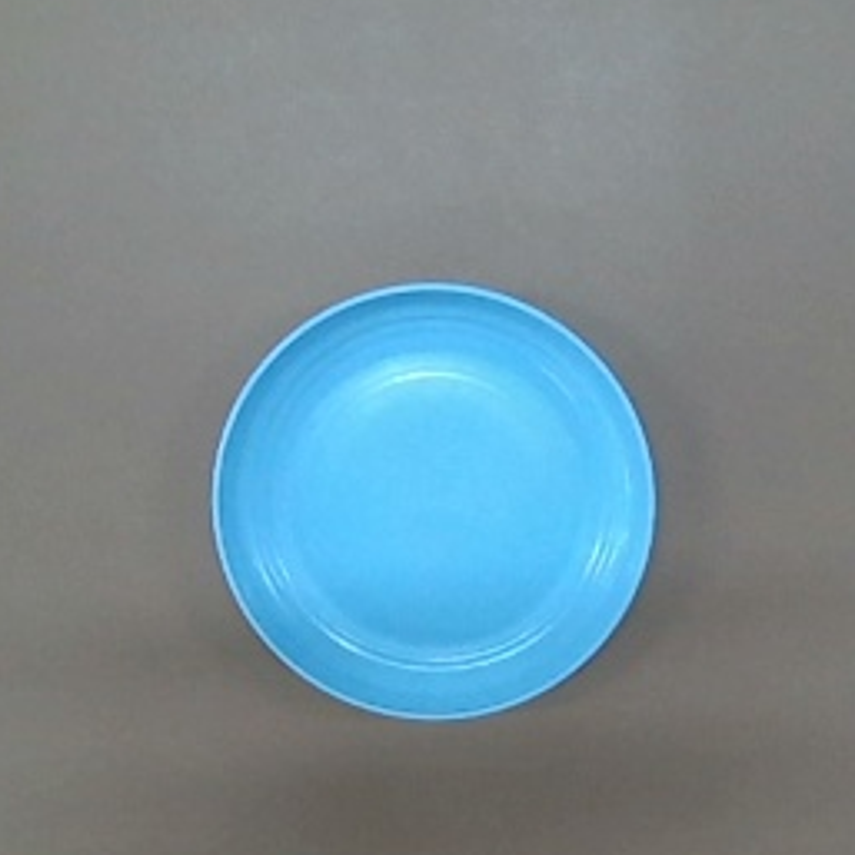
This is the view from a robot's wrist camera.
### Could a parallel gripper set to 50 cm close around the blue plate at <430, 467>? Write 1 for yes and 0 for no.
1

